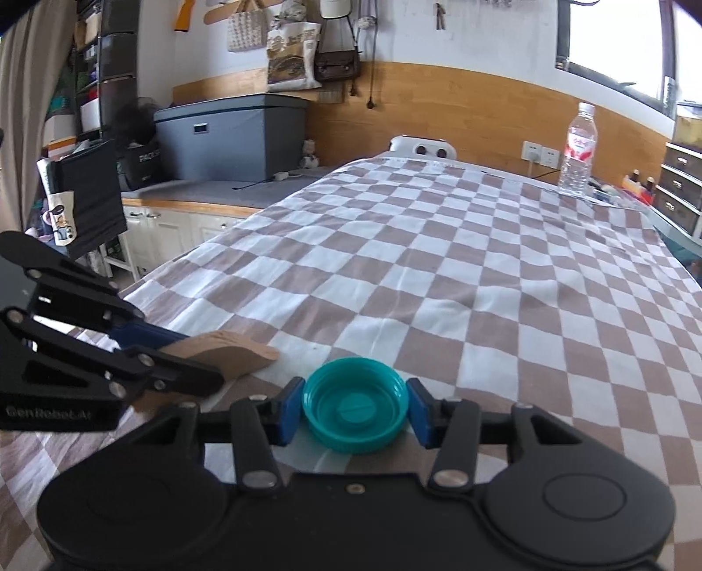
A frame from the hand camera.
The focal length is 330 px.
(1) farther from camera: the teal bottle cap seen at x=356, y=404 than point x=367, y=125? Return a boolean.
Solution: false
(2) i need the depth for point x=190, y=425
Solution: Point x=190, y=425 sits about 7.5 cm away.
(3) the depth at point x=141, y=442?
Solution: Close to 6.4 cm.
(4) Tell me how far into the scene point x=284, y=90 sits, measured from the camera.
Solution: Looks like 127.5 cm.
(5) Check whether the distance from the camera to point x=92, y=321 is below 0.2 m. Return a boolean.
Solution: true
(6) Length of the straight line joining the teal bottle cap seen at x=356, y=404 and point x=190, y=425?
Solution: 7.8 cm or so.
